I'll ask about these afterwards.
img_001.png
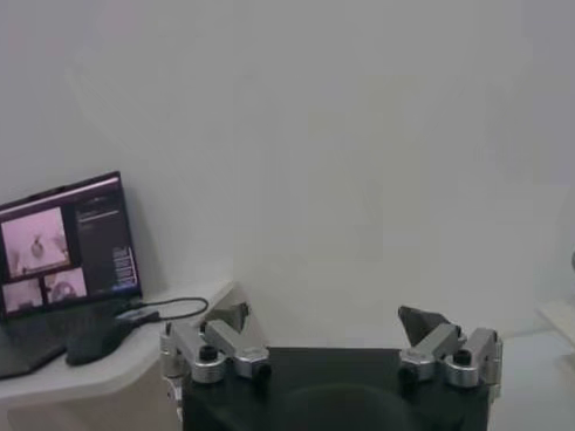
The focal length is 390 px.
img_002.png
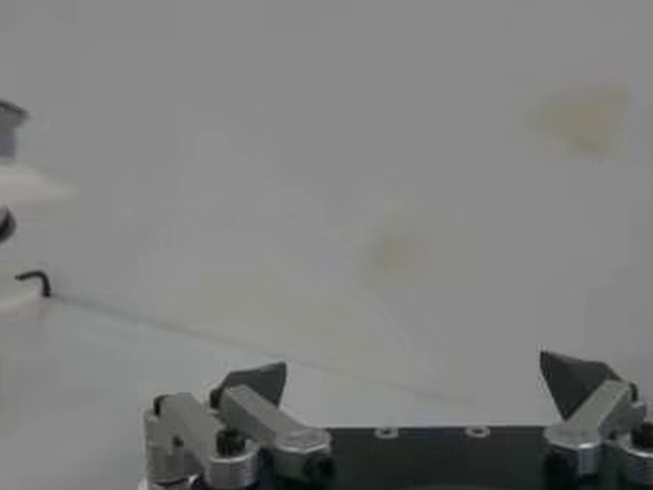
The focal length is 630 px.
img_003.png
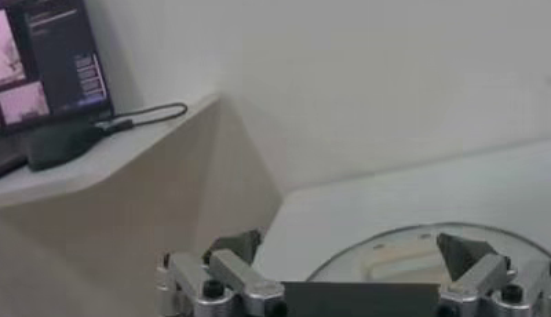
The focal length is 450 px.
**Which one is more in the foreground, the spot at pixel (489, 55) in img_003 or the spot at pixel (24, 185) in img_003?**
the spot at pixel (24, 185) in img_003

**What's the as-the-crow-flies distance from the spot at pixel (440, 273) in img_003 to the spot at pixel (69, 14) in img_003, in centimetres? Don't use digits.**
sixty-nine centimetres

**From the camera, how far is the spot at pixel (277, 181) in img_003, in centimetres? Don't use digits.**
eighty-one centimetres

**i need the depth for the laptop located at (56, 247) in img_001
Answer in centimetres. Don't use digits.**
eighty centimetres

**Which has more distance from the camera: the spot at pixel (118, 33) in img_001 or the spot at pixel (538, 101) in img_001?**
the spot at pixel (118, 33) in img_001

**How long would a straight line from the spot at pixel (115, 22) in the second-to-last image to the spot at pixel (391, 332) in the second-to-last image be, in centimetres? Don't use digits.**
forty-five centimetres

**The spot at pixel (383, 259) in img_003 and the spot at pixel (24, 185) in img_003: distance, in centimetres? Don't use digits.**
thirty-eight centimetres

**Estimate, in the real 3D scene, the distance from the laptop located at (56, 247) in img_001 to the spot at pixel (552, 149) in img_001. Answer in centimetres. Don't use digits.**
ninety-three centimetres

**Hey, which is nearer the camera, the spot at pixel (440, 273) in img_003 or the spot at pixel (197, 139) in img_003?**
the spot at pixel (440, 273) in img_003

